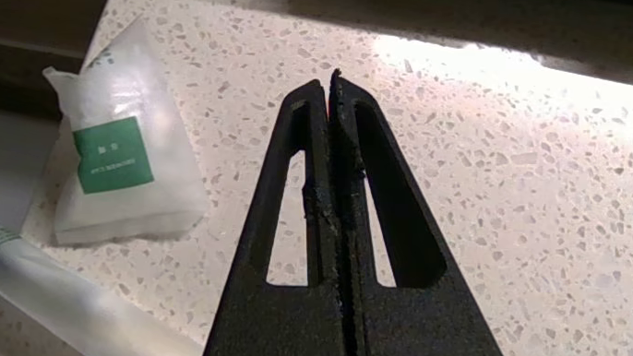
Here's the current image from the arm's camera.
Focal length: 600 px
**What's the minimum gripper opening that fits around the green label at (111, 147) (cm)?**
2.7 cm

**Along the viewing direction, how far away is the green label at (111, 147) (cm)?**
24.0 cm

